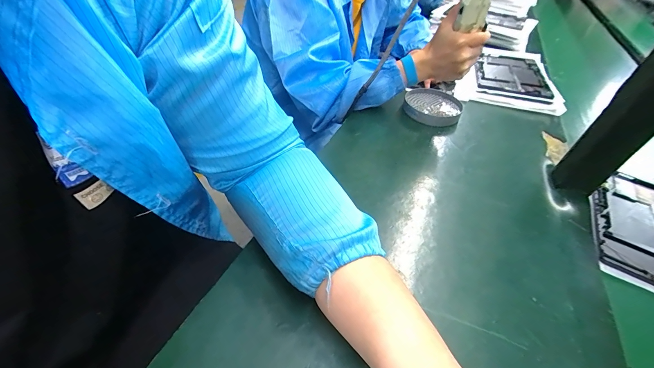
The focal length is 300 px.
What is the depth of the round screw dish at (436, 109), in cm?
60.9
